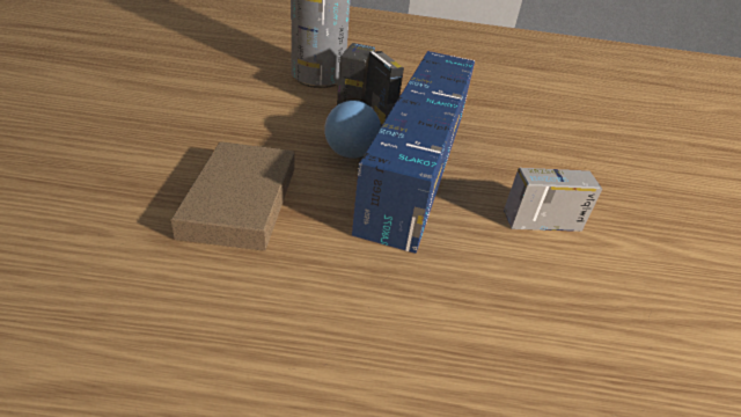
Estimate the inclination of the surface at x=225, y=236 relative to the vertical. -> 0°.
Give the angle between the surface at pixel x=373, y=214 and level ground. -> 90°.
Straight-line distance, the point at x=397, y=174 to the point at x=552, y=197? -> 11.2 centimetres.
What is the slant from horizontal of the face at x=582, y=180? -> 0°.
